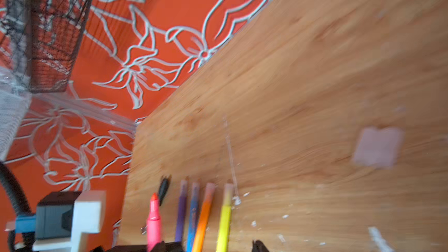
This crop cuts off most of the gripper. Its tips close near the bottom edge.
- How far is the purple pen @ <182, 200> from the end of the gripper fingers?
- 0.312 meters
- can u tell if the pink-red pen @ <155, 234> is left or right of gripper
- Left
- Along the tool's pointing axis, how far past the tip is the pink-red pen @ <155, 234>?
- 0.067 meters
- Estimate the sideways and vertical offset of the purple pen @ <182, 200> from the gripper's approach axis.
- Left: 0.056 meters / down: 0.185 meters
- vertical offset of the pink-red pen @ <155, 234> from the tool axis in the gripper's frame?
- Down: 0.070 meters
